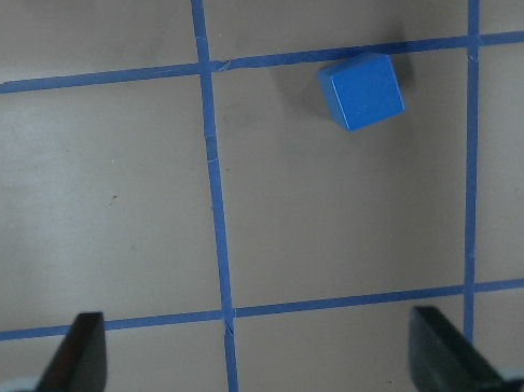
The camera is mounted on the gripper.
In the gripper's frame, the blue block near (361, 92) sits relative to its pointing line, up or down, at 7.4cm up.
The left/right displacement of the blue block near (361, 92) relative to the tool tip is 10.2cm to the right.
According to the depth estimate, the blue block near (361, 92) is 39.5cm from the camera.
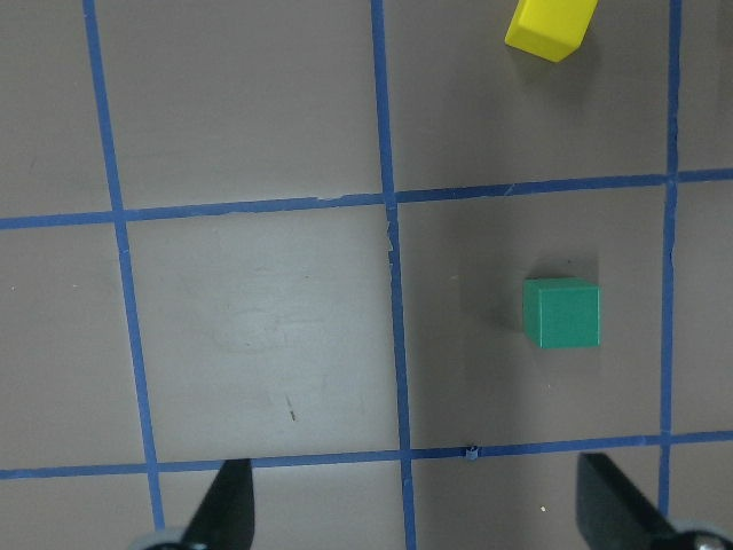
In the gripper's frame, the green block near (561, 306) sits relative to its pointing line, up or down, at 0.5cm up.
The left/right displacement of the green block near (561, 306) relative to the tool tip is 14.2cm to the right.
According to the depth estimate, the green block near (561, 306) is 42.6cm from the camera.
